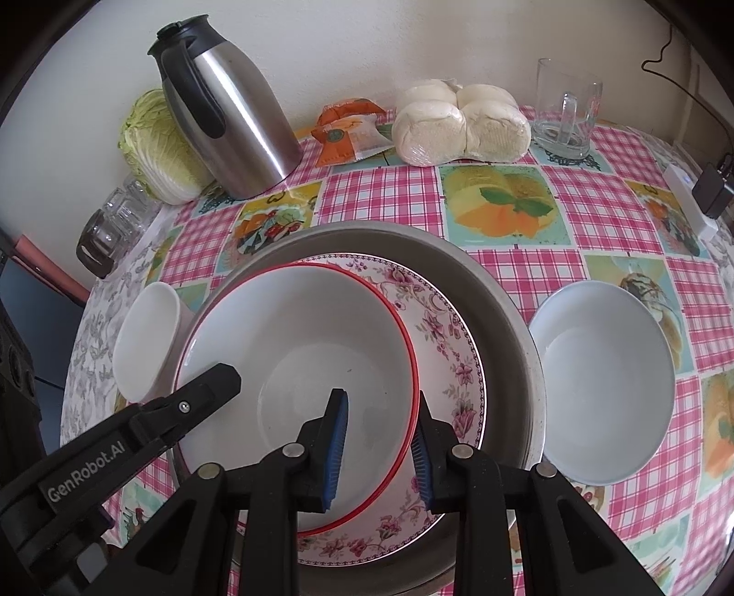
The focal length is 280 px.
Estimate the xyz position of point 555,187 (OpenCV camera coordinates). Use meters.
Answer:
(0.190, -0.141, 0.223)

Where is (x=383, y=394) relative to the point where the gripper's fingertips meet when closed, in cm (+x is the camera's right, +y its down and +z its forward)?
(0.5, 0.0, 1.2)

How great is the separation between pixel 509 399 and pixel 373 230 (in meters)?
0.129

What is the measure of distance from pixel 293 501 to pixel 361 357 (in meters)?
0.095

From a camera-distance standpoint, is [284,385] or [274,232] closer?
[284,385]

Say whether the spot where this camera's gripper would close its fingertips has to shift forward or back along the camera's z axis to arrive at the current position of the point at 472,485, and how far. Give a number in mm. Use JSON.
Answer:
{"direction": "back", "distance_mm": 68}

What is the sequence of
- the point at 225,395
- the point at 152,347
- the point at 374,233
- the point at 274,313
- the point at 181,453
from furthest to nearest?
1. the point at 152,347
2. the point at 374,233
3. the point at 274,313
4. the point at 225,395
5. the point at 181,453

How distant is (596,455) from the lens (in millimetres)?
111

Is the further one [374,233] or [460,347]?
[374,233]

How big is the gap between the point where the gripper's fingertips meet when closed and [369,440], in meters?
0.024

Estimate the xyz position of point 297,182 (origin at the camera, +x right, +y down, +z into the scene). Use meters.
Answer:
(-0.095, -0.179, 0.316)

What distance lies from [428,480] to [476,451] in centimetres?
1.8

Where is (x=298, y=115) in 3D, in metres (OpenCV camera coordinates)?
(-0.131, -0.372, 0.389)

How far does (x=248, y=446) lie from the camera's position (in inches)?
5.35

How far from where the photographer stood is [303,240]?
7.48 inches

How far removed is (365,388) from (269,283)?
73mm

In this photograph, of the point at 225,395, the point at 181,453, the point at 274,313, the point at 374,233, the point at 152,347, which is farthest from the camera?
the point at 152,347

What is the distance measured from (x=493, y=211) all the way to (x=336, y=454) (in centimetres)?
23.8

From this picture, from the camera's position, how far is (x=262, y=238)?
28.3cm

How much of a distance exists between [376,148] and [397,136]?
0.044 m

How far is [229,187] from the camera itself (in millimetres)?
320

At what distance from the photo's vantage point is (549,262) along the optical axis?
19.7 cm

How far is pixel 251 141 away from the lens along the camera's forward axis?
265 millimetres

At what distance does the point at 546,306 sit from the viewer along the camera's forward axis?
5.23 inches

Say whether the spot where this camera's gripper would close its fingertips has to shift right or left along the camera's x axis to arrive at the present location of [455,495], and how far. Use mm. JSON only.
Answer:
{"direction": "right", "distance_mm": 21}

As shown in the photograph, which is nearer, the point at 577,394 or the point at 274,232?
the point at 577,394

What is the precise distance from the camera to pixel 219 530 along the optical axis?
0.050m
